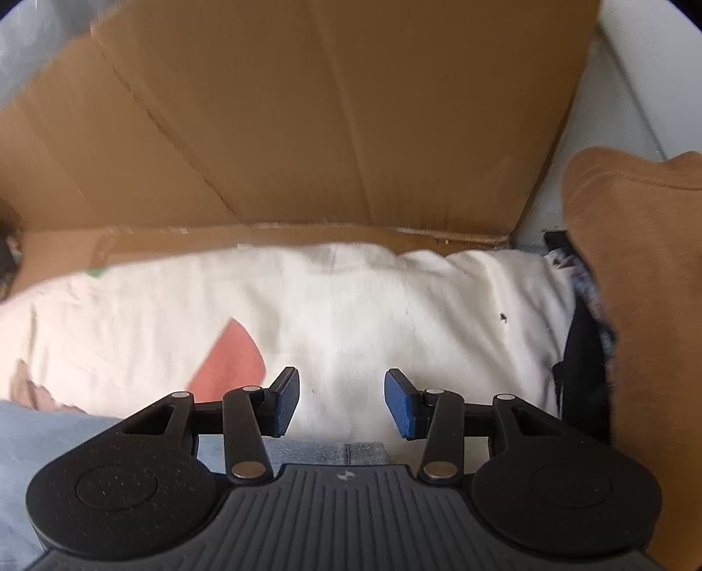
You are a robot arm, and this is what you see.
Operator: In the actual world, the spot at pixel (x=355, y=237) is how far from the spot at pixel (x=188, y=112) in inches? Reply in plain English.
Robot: The segment joining the spot at pixel (x=355, y=237) and the spot at pixel (x=188, y=112) has a length of 5.8 inches.
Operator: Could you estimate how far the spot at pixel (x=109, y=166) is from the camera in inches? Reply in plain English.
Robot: As far as I can tell, the spot at pixel (x=109, y=166) is 8.5 inches from the camera.
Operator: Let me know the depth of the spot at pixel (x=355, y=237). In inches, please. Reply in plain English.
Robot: In camera coordinates, the spot at pixel (x=355, y=237) has a depth of 9.5 inches.
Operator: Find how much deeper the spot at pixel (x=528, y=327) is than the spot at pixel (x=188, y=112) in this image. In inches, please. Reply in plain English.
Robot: The distance from the camera to the spot at pixel (x=528, y=327) minus the distance to the spot at pixel (x=188, y=112) comes out to 1.2 inches.
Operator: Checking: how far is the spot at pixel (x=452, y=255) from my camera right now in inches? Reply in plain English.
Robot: From where the picture was taken, the spot at pixel (x=452, y=255) is about 8.4 inches away.
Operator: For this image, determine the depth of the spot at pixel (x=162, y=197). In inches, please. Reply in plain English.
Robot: The spot at pixel (x=162, y=197) lies at roughly 9.9 inches from the camera.
